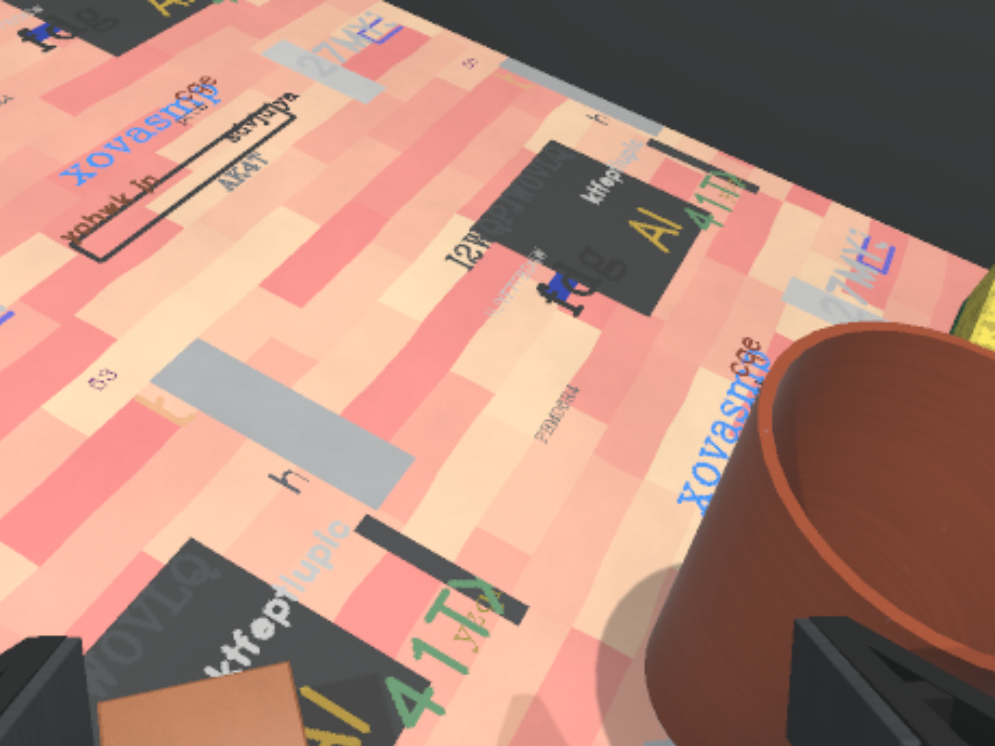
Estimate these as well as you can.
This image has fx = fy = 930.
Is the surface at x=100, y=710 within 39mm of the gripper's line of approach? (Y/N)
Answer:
N
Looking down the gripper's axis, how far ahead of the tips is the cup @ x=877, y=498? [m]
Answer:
0.141
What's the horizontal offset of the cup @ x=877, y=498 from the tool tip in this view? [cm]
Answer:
right by 11.8
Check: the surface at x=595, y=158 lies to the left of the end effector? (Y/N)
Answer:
N
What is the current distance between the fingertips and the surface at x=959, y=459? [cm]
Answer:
18.1
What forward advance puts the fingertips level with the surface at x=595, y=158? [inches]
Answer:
13.8
